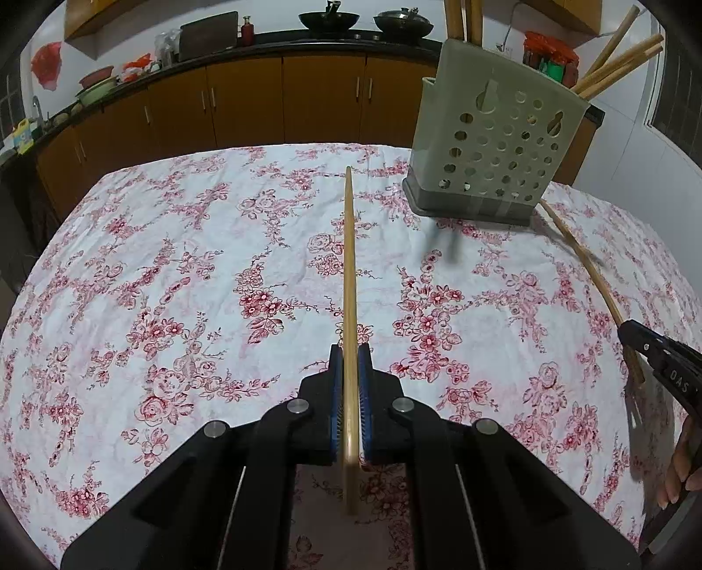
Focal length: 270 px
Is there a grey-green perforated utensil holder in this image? Yes.
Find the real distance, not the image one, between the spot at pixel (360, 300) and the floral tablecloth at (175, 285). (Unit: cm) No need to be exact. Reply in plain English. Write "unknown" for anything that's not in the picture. The distance is about 12 centimeters.
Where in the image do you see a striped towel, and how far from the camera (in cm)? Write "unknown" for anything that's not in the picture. unknown
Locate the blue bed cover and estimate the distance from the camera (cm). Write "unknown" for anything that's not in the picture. unknown
